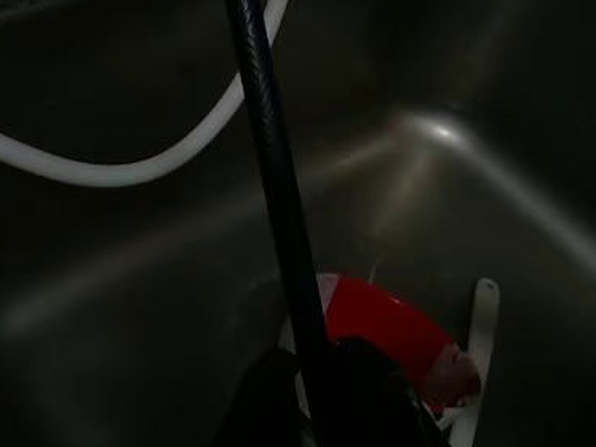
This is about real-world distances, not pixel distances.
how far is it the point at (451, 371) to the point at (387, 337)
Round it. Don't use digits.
four centimetres

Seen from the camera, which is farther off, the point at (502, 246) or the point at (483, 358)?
the point at (502, 246)

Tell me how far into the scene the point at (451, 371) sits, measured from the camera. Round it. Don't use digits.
forty-one centimetres

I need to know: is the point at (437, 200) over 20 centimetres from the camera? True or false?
true

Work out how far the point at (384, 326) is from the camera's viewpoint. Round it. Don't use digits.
forty-two centimetres

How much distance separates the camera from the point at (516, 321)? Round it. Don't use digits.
forty-eight centimetres

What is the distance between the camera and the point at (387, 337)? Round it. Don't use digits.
forty-two centimetres

